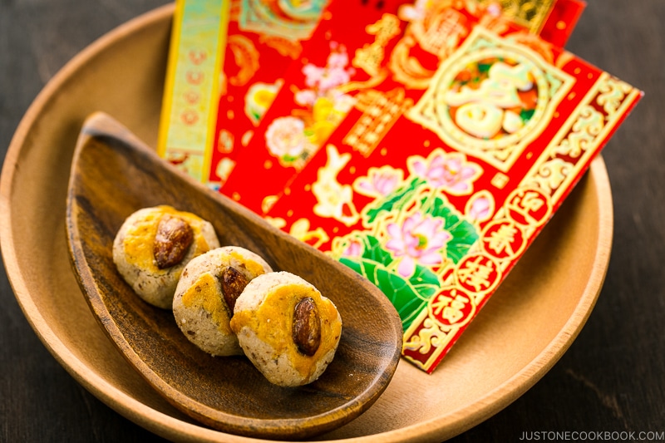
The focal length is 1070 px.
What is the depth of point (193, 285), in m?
0.369
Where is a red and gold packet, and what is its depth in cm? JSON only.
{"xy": [454, 174], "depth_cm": 42.5}
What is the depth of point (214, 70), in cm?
47.4
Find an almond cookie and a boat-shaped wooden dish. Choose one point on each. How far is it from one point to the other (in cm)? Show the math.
Almond cookie: pixel (287, 328), depth ≈ 35.8 cm
Boat-shaped wooden dish: pixel (161, 340), depth ≈ 38.2 cm
Gap in the image plane ≈ 4.6 cm
Depth gap = 38.2 − 35.8 = 2.4 cm
Total distance = √(gap in the image plane² + depth gap²) = √(4.6² + 2.4²) = 5.2 cm
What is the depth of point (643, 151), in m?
0.486
